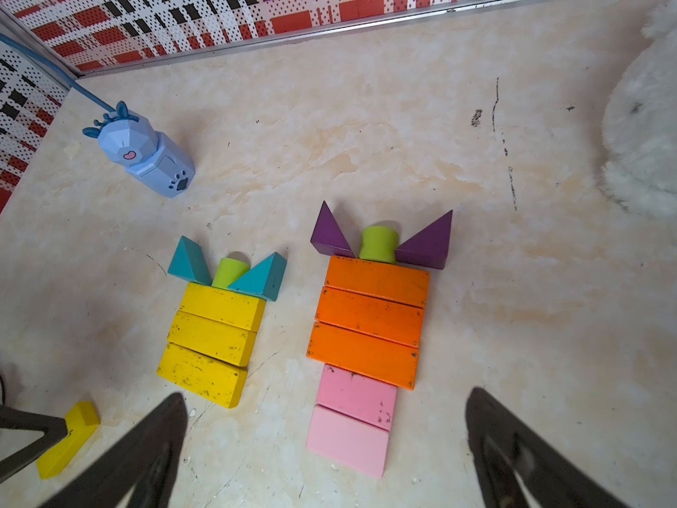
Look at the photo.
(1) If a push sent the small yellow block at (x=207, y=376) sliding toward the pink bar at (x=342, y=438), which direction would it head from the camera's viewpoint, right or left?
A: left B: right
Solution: B: right
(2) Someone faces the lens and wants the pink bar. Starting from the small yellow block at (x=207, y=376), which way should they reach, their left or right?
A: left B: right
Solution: A: left
